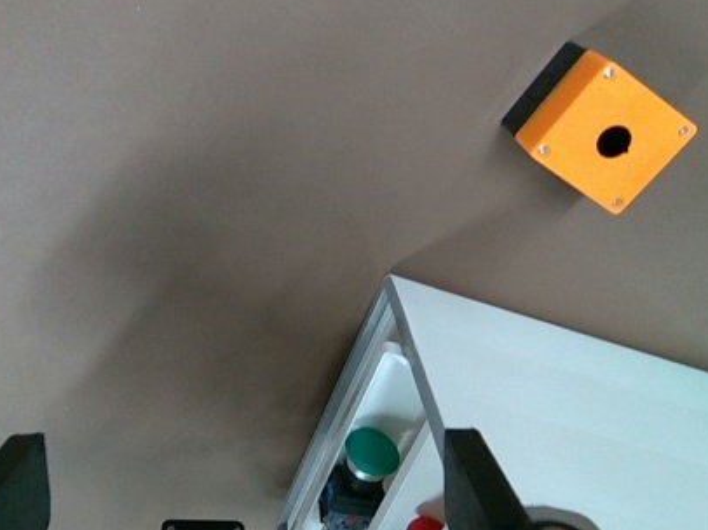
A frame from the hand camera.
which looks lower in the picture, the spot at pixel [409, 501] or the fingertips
the spot at pixel [409, 501]
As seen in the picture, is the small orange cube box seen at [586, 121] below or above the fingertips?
above
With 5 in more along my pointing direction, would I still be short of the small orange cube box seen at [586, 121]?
yes
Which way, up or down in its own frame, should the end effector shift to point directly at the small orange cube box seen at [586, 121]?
up
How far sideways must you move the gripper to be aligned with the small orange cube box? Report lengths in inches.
right: 8 in
